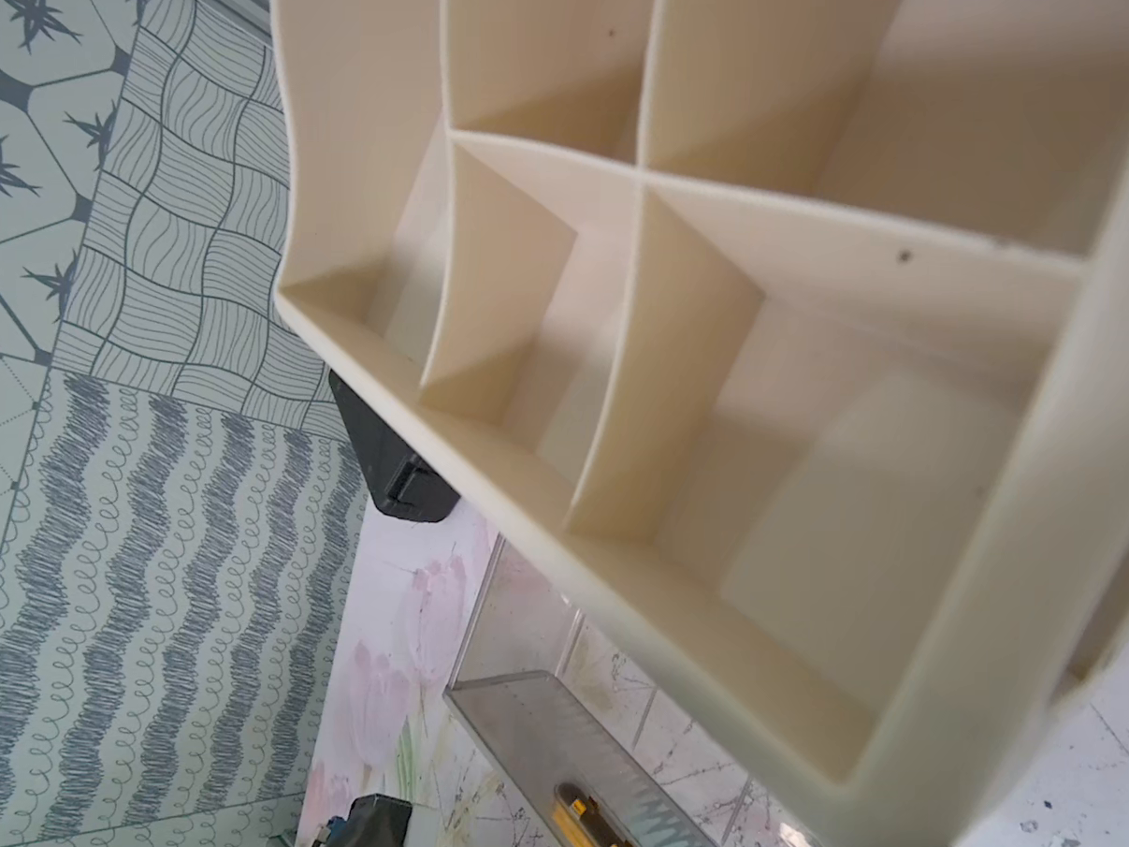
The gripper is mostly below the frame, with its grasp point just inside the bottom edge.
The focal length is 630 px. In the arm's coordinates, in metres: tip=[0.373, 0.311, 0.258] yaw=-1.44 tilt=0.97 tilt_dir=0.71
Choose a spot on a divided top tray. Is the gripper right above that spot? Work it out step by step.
Divided top tray: pixel (820, 256)
Going straight down, the gripper lands at: (966, 746)
Gap right in the image ≈ 0.043 m (measured in the arm's xy plane; from this camera angle, the point appears left of the landing spot)
Gap up in the image ≈ 0.068 m
Image right, in the arm's axes = (cos(yaw), sin(yaw)) = (cos(-1.44), sin(-1.44)) = (0.130, -0.991)
Image up, in the arm's axes = (-sin(yaw), cos(yaw)) = (0.991, 0.130)
Move = gap right × image right + gap up × image up = 0.043 × (0.130, -0.991) + 0.068 × (0.991, 0.130) = (0.073, -0.034) m
Goal = tip + move = (0.373, 0.311) + (0.073, -0.034) = (0.446, 0.277) m
Length of the move = √(0.073² + (-0.034)²) = 0.081 m
Lined up (within 0.02 m)? 0.081 ≥ 0.02, so no
